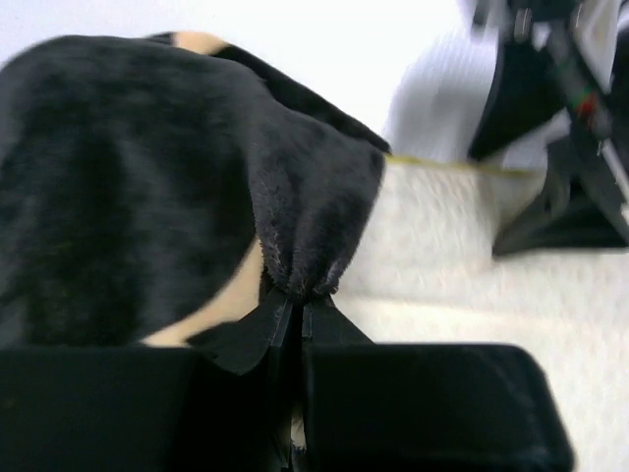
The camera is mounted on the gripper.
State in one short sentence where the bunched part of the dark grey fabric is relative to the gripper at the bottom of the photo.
The bunched fabric is between the gripper's jaws.

Along the viewing direction, how far away is the point at (462,275)? I need it in centimeters.
28

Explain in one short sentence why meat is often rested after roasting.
Resting lets the juices settle back into the meat so that fewer run out when it is cut.

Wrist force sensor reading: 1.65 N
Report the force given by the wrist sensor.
1.65 N

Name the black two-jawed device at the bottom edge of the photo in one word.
gripper

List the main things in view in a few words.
dark grey fabric, black gripper jaws, black mechanical parts, pale surface, yellow strip

